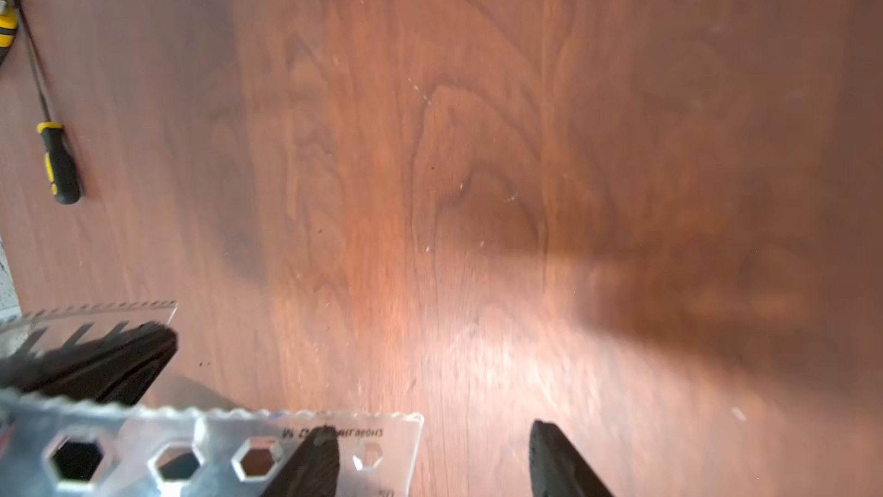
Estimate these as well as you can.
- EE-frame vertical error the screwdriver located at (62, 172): 5 mm up
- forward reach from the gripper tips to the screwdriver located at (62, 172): 208 mm
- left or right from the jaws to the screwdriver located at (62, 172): left
